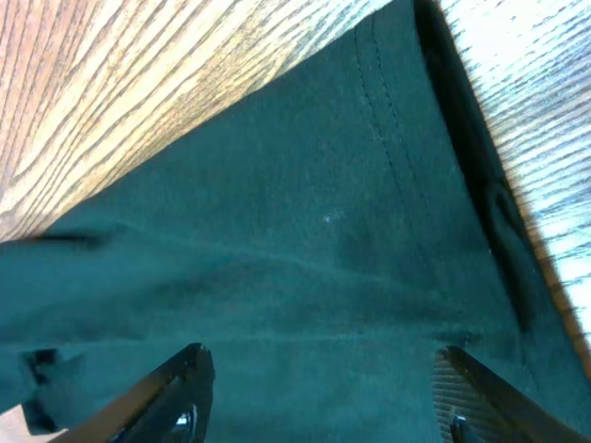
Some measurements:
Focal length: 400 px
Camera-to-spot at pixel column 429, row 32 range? 119 mm
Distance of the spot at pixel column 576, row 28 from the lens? 101 mm
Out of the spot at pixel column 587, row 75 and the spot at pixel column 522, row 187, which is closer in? The spot at pixel column 587, row 75
